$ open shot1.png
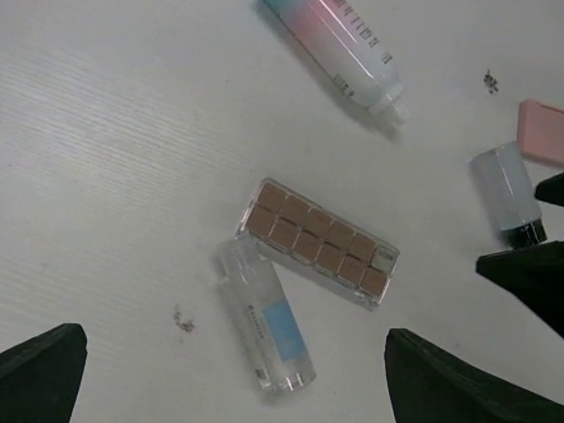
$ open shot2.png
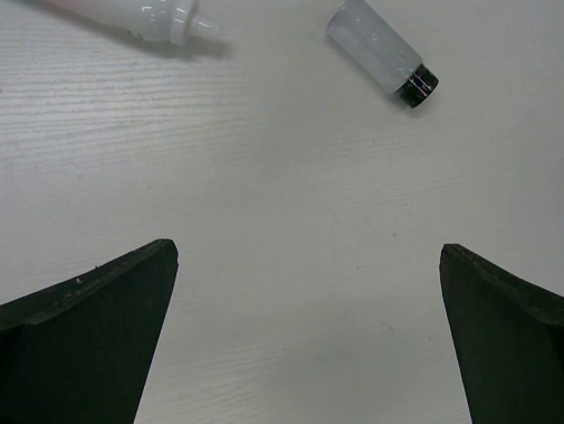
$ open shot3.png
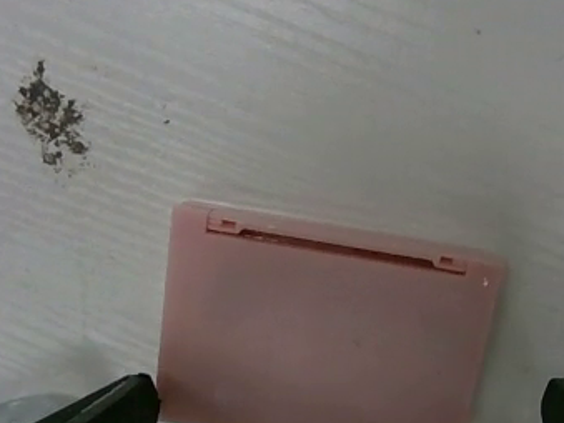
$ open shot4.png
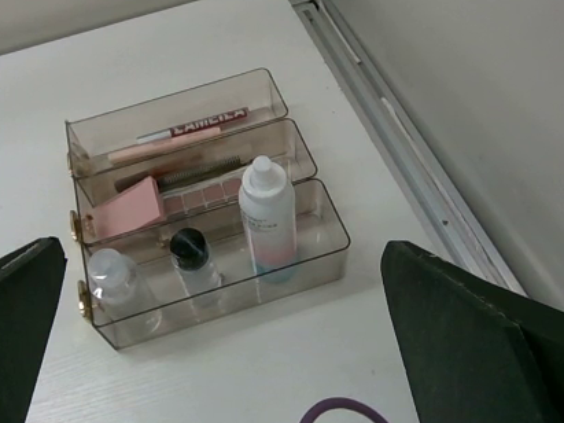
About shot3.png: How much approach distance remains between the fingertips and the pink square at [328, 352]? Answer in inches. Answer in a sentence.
Measured along the approach axis, the fingertips are short of the pink square at [328, 352] by 0.5 in.
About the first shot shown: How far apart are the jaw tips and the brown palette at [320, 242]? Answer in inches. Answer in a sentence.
The brown palette at [320, 242] is located 9.9 in from the end effector's fingertips.
